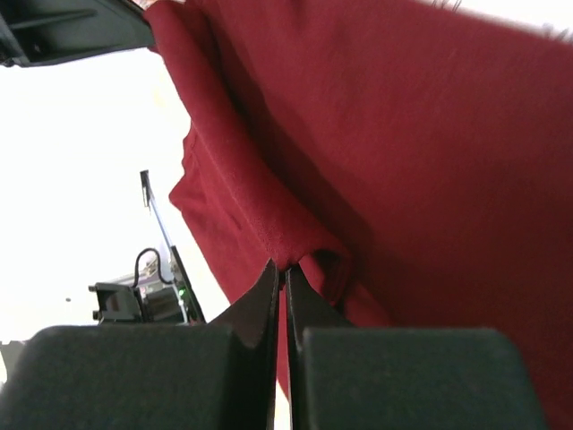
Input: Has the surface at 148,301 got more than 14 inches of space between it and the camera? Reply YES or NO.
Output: YES
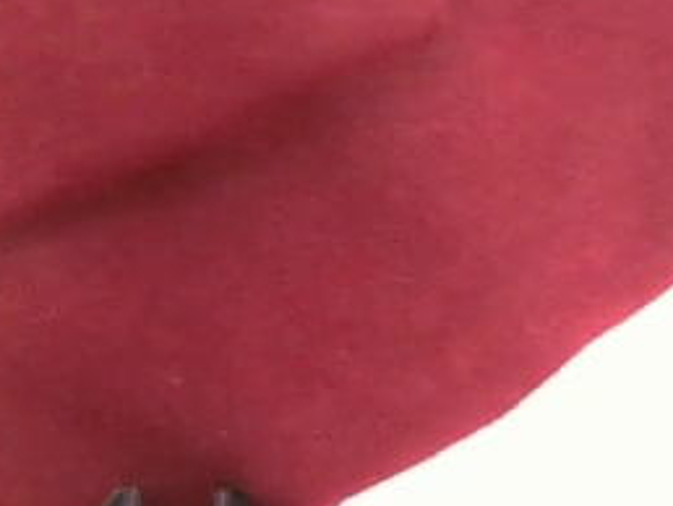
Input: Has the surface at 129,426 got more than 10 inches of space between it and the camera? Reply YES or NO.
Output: NO
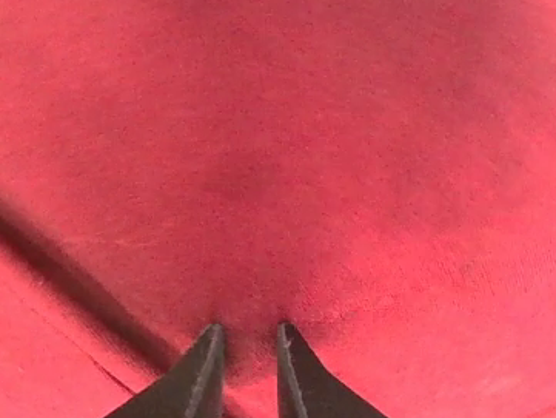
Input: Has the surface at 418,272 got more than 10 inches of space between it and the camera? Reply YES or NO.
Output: NO
